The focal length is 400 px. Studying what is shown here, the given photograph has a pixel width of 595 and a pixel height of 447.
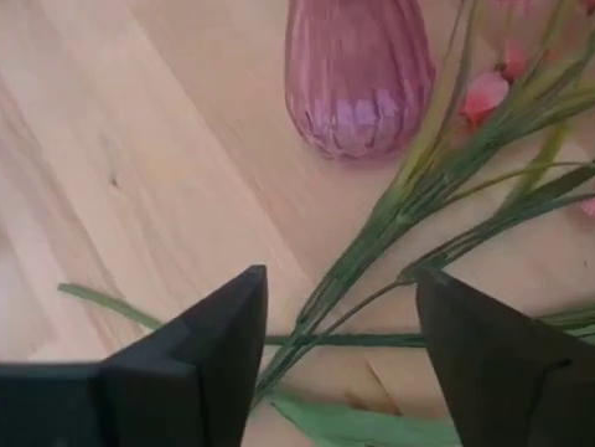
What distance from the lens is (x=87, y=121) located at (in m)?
0.239

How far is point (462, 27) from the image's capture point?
0.202m

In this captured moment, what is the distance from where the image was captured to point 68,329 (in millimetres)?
229

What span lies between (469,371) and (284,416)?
5.71 inches

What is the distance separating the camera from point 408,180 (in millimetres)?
194

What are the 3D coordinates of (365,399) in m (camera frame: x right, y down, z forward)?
(0.033, 0.085, 0.194)

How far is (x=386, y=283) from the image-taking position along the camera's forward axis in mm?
198

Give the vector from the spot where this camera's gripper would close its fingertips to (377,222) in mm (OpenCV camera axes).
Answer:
(28, -18, 89)

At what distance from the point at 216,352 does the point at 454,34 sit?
0.671ft

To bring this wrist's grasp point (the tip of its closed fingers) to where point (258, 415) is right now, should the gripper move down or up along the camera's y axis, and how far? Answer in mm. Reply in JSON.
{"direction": "down", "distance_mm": 79}

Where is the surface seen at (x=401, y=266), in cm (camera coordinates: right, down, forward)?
(5.1, 2.1, 19.7)

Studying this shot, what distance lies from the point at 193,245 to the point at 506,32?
196 mm

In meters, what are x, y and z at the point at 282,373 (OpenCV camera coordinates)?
(-0.008, 0.076, 0.202)

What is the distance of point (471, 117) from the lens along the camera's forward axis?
0.188 m

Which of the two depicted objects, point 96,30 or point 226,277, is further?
point 96,30

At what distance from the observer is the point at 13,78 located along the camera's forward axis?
9.94 inches

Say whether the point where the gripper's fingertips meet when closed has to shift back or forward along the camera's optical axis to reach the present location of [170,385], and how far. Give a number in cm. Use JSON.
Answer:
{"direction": "back", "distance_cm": 6.0}

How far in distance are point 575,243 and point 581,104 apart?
0.219ft

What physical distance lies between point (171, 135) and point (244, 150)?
45 mm

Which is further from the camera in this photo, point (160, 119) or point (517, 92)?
point (160, 119)

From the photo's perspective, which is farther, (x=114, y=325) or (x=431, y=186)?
(x=114, y=325)

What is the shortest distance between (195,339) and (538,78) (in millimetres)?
202

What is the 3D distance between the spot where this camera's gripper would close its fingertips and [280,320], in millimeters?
104

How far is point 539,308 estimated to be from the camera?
0.600ft

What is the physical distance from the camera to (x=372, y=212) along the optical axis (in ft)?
0.662
